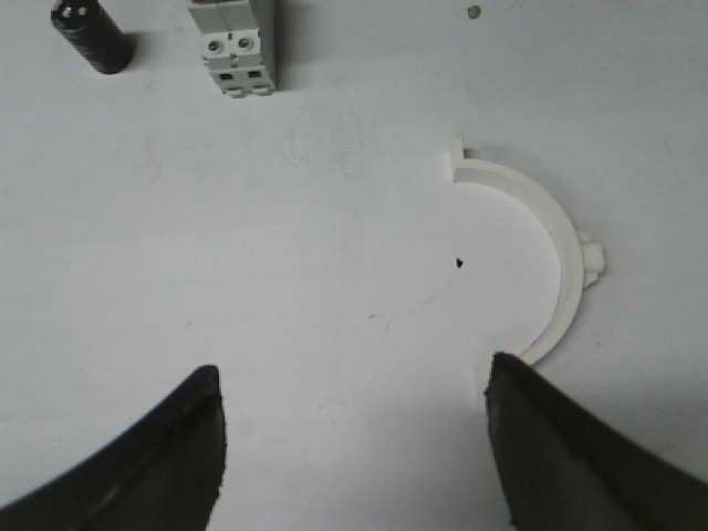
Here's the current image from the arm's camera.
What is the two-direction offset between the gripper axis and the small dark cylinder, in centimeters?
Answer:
Left by 16.4cm and up by 8.5cm.
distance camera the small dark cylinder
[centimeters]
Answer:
32.6cm.
